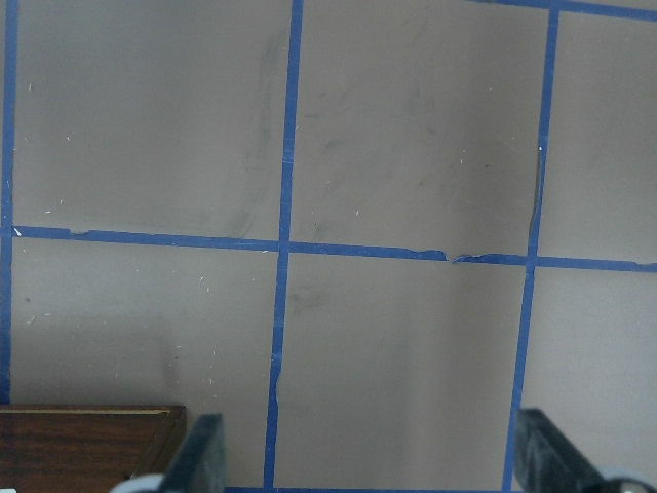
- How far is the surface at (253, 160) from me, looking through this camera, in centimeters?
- 43.1 centimeters.
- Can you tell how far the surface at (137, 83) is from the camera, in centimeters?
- 41.6 centimeters.
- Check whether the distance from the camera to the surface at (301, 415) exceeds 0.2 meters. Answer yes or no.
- Yes.
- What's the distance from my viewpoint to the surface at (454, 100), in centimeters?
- 44.0 centimeters.
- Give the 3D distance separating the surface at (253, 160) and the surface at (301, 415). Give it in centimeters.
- 24.4 centimeters.
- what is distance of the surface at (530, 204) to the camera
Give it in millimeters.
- 455 millimeters.
